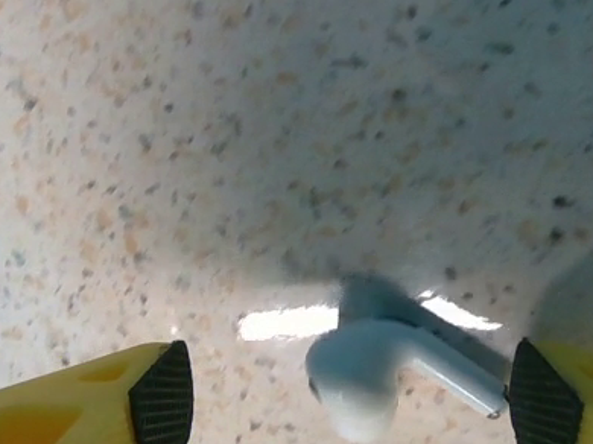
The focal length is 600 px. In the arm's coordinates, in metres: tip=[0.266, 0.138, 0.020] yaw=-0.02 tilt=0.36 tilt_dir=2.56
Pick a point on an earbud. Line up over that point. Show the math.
Earbud: at (355, 365)
Where the gripper would land: (367, 339)
Offset right in the picture: about -0.001 m
Offset up in the picture: about -0.005 m
Picture right, in the arm's axes = (cos(yaw), sin(yaw)) = (cos(-0.02), sin(-0.02)) = (1.000, -0.020)
Picture up, in the arm's axes = (-sin(yaw), cos(yaw)) = (0.020, 1.000)
Move = offset right * picture right + offset up * picture up = -0.001 * (1.000, -0.020) + (-0.005) * (0.020, 1.000) = (-0.001, -0.005) m
Goal = tip + move = (0.266, 0.138) + (-0.001, -0.005) = (0.265, 0.133) m
Distance to move = sqrt((-0.001)^2 + (-0.005)^2) = 0.005 m
Already lined up (within 0.02 m)? 0.005 < 0.02, so yes
